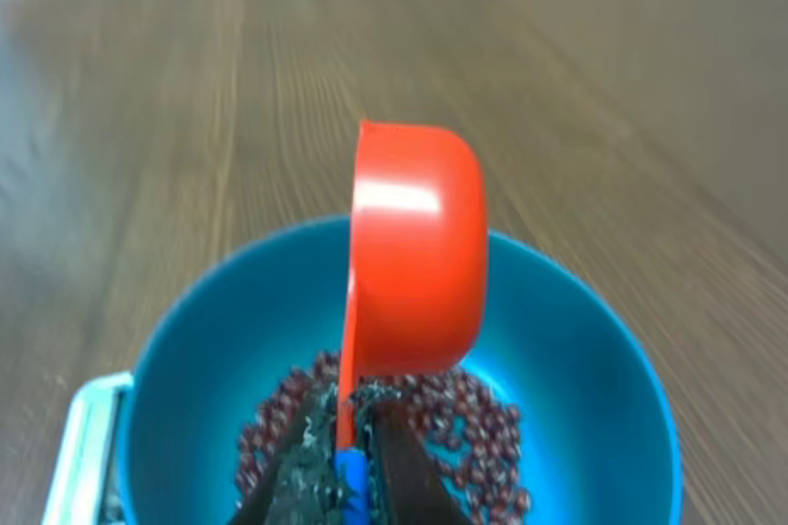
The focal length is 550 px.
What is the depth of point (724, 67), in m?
0.417
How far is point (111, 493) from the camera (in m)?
0.228
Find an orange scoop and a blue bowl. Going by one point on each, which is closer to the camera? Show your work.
Orange scoop: pixel (416, 272), depth ≈ 10.9 cm
Blue bowl: pixel (252, 323), depth ≈ 23.0 cm
Comparison: 10.9 < 23.0
Closer to the camera: orange scoop
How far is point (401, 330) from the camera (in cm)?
11.2
